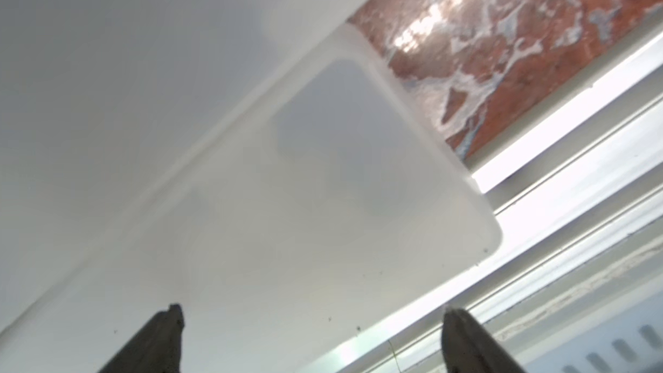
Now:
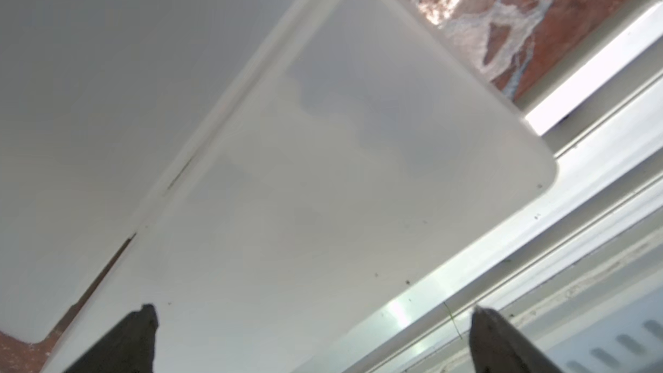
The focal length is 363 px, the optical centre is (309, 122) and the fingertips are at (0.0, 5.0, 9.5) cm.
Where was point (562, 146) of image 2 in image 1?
[502, 203]
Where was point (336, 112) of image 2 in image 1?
[310, 164]
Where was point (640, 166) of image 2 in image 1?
[567, 226]
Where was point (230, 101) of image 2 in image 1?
[208, 143]
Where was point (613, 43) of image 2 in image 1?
[551, 118]
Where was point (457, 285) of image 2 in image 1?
[401, 325]
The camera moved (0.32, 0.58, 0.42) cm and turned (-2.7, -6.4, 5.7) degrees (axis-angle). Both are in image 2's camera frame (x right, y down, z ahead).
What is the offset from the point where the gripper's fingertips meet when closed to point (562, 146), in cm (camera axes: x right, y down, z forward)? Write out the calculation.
Match in image 1: (502, 203)
Lens distortion: small, but non-square pixels can throw off triangulation
Depth by eye ≈ 11.0 cm
Right of the camera = (x - centre x) × depth / focal length = (562 - 309) × 11.0 / 363 = 7.7 cm
Down from the camera = (y - centre y) × depth / focal length = (146 - 122) × 11.0 / 363 = 0.7 cm
Offset = (right, down, depth) - fingertips = (7.7, 0.7, 11.0) - (0.0, 5.0, 9.5) = (7.7, -4.3, 1.5) cm
Between the fingers? no
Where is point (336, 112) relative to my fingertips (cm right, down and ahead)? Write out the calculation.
Match in image 1: (310, 164)
Lens distortion: small, but non-square pixels can throw off triangulation
Depth by eye ≈ 7.9 cm
Right of the camera = (x - centre x) × depth / focal length = (336 - 309) × 7.9 / 363 = 0.6 cm
Down from the camera = (y - centre y) × depth / focal length = (112 - 122) × 7.9 / 363 = -0.2 cm
Offset = (right, down, depth) - fingertips = (0.6, -0.2, 7.9) - (0.0, 5.0, 9.5) = (0.6, -5.2, -1.6) cm
Between the fingers? no
